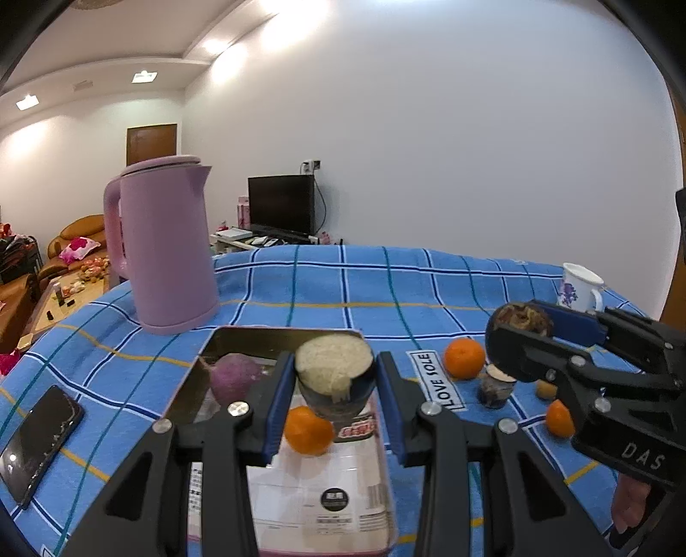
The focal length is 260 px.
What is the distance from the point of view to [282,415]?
8.7 centimetres

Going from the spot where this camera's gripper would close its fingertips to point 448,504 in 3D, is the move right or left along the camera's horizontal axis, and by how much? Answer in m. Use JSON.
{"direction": "right", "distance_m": 0.026}

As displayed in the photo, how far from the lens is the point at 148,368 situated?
233 millimetres

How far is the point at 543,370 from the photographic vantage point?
0.081 metres

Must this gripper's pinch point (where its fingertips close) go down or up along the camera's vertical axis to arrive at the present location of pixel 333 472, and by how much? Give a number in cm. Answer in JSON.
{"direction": "down", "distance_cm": 9.5}

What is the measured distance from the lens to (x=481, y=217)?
3.990 ft

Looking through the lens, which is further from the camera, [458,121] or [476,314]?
[458,121]

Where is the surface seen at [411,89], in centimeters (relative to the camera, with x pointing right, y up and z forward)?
(45.2, 121.7, 116.6)

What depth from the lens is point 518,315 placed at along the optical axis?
0.373 feet

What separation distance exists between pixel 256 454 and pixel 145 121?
477.8cm

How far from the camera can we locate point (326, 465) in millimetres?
163

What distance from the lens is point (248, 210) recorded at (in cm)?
230.1

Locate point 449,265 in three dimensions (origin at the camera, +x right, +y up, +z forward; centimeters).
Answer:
(21.0, 5.2, 44.8)

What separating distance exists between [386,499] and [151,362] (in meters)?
0.276

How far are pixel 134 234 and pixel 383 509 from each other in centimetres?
37.9

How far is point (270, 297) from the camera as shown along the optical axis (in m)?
0.405

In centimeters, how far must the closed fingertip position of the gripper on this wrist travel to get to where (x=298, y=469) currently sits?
10.1

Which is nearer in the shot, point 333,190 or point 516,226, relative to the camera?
point 516,226

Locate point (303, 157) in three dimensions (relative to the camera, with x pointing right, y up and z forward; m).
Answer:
(-0.248, 1.060, 1.838)

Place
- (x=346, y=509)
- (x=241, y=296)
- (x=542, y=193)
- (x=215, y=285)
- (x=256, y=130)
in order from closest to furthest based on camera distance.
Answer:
(x=346, y=509) < (x=215, y=285) < (x=241, y=296) < (x=542, y=193) < (x=256, y=130)

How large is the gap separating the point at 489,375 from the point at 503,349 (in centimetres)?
12.4

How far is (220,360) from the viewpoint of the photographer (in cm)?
19.8

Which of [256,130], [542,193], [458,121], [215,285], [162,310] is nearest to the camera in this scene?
[162,310]

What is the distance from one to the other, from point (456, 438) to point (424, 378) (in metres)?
0.202

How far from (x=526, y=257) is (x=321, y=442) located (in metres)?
1.418

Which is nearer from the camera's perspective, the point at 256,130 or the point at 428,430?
the point at 428,430

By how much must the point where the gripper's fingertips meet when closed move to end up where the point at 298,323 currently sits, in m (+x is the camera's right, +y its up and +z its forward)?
(-0.049, -0.006, 0.214)
